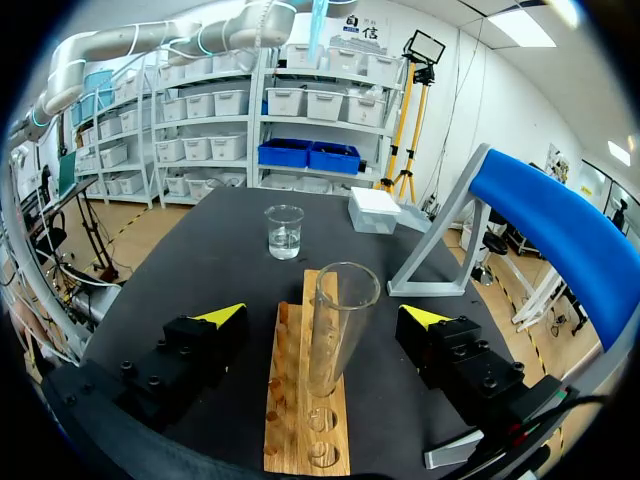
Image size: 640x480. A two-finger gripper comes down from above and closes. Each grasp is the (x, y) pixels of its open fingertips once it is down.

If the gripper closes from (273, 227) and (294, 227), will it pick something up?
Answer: No

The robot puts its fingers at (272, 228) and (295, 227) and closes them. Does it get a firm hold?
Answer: No

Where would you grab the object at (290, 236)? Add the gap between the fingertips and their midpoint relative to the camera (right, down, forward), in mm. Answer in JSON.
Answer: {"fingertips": [[259, 227], [308, 228]], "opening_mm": 88, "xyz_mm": [-72, -10, 375]}

